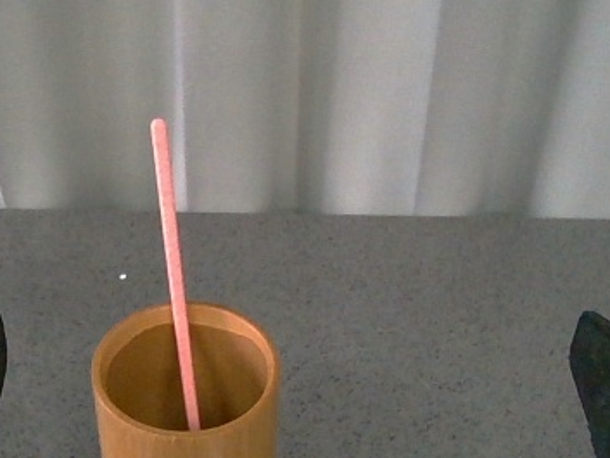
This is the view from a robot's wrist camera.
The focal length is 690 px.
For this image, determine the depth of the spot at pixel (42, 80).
Approx. 56.8 cm

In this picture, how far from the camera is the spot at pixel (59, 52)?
Approx. 56.3 cm

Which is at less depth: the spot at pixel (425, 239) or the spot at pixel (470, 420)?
The spot at pixel (470, 420)

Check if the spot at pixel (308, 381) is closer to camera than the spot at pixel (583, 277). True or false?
True

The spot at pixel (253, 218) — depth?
Approx. 64.9 cm

